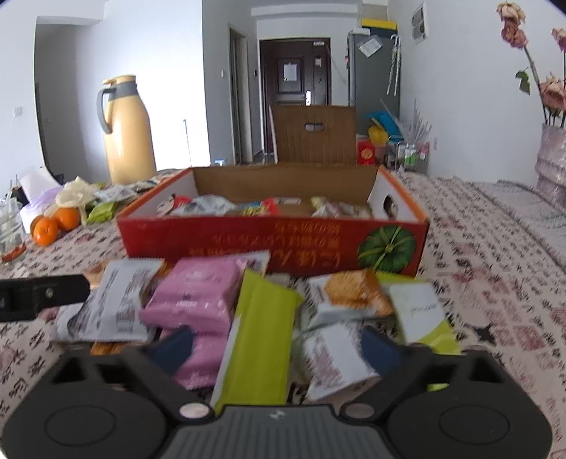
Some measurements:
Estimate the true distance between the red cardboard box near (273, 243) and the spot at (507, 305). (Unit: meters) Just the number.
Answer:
0.263
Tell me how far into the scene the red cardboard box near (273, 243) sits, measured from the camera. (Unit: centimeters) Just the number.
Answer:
26.5
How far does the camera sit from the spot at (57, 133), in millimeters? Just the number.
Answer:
2877
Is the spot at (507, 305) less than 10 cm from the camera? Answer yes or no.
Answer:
no
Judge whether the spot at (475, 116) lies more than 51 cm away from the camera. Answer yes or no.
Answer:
yes
